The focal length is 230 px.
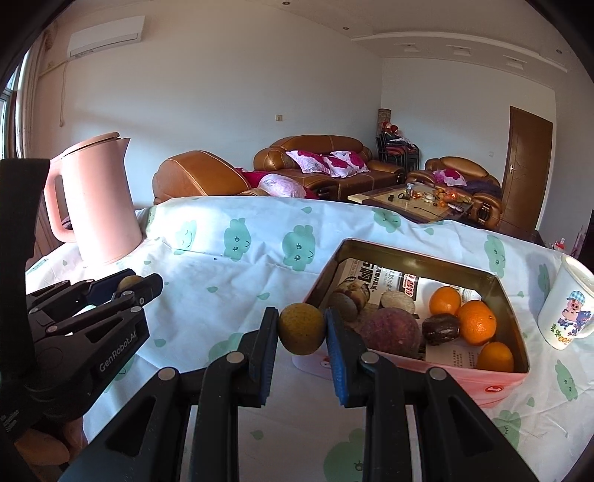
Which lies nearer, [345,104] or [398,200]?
[398,200]

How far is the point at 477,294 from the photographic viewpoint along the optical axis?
21.9 cm

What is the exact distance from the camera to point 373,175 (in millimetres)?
2738

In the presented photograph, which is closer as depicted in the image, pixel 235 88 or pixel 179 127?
pixel 179 127

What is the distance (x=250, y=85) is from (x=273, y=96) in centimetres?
34.9

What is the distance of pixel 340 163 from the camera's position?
2562 millimetres

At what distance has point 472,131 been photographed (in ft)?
8.647

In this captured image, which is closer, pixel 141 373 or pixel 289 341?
pixel 289 341

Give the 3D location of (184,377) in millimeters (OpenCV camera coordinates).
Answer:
(-41, 44, 66)

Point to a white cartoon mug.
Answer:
[568,307]

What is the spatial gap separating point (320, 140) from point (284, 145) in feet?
1.992

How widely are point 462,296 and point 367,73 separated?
14.990 ft

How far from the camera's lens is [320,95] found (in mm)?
2718

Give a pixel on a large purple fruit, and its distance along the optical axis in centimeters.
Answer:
(389, 330), 14.2 centimeters

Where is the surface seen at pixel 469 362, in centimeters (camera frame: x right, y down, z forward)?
(15.8, 10.0, 15.1)

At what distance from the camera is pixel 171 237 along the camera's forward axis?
33.9 cm

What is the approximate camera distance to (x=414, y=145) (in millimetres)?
3454

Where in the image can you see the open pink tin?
(501, 385)

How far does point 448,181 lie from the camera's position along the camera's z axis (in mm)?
2676

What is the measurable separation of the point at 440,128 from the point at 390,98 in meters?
1.173
